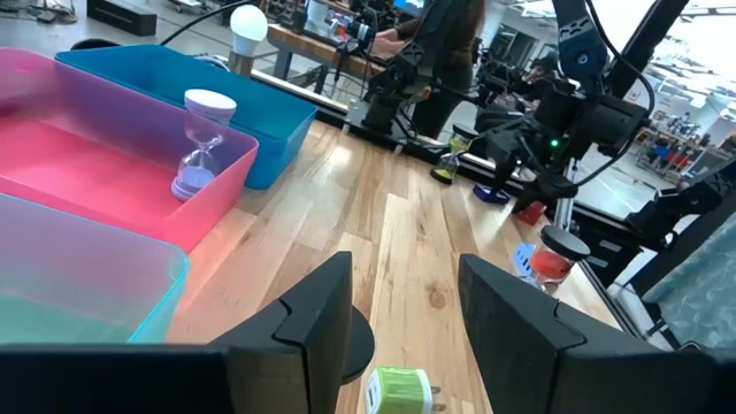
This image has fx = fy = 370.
distance pixel (47, 110) and the purple hourglass located at (202, 145)
Use millimeters.
Answer: Around 190 millimetres.
distance pixel (357, 301) and pixel (607, 343)
Use millimeters.
Answer: Around 267 millimetres.
distance pixel (665, 317) and pixel (290, 142)
Use millimeters.
Answer: Around 2596 millimetres.
